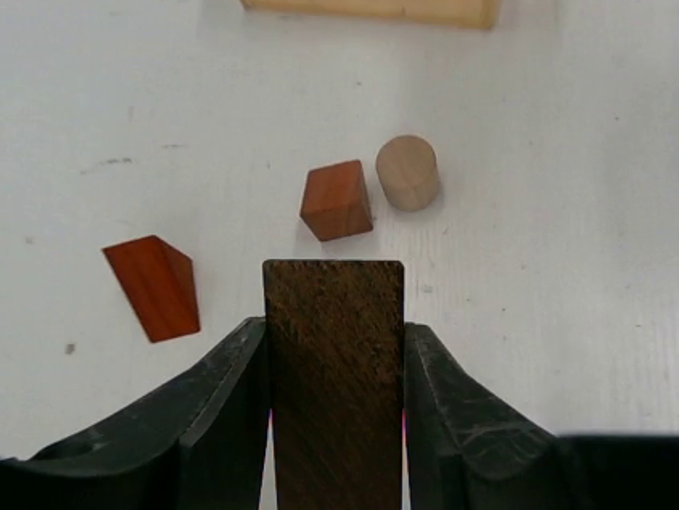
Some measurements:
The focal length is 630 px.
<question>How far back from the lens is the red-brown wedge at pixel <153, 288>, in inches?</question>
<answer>12.8</answer>
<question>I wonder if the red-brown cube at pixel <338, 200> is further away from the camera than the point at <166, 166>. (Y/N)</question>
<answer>N</answer>
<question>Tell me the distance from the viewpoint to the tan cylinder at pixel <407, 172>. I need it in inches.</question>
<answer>12.1</answer>
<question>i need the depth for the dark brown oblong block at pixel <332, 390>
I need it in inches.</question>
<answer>5.5</answer>
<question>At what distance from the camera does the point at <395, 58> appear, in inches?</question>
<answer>14.2</answer>
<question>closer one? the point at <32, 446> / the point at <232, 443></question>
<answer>point at <232, 443></answer>
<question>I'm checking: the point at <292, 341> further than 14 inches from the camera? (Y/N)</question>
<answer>N</answer>
